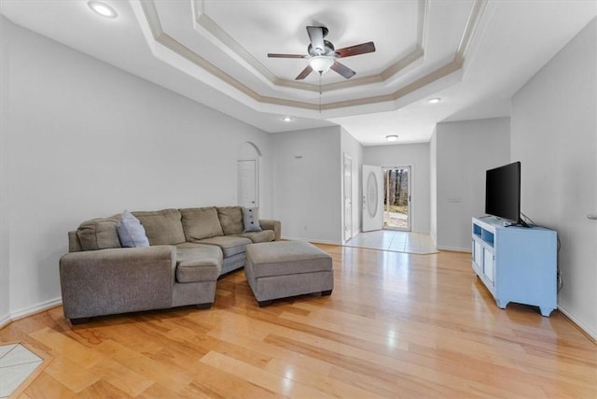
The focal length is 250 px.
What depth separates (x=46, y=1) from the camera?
6.57ft

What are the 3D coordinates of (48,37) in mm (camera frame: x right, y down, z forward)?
(-2432, -1573, 2477)

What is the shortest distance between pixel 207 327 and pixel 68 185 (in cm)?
207

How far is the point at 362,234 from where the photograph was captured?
703 cm

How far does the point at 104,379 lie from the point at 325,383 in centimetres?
136

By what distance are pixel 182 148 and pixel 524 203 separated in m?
4.79

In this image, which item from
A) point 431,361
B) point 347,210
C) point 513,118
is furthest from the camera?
point 347,210

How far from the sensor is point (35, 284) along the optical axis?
241 cm

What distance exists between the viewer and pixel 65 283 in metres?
2.12

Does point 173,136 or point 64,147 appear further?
point 173,136

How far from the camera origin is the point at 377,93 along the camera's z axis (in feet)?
14.2

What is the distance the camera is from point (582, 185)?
2158 millimetres

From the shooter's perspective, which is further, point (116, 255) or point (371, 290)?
point (371, 290)

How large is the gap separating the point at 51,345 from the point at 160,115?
2840 mm

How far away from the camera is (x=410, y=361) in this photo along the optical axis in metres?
1.74

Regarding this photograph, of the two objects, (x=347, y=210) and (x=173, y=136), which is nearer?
(x=173, y=136)

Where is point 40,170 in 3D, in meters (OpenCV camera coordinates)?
(-2.47, -0.28, 2.43)

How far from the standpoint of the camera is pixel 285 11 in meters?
2.49

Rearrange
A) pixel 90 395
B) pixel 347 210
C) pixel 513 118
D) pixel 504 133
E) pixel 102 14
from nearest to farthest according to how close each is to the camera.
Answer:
pixel 90 395, pixel 102 14, pixel 513 118, pixel 504 133, pixel 347 210

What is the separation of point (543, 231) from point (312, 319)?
2.30 m

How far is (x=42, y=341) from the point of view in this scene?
6.47 ft

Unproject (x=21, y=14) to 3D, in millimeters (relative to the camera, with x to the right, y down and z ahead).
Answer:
(-2341, -1563, 2150)

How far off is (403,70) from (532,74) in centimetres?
141
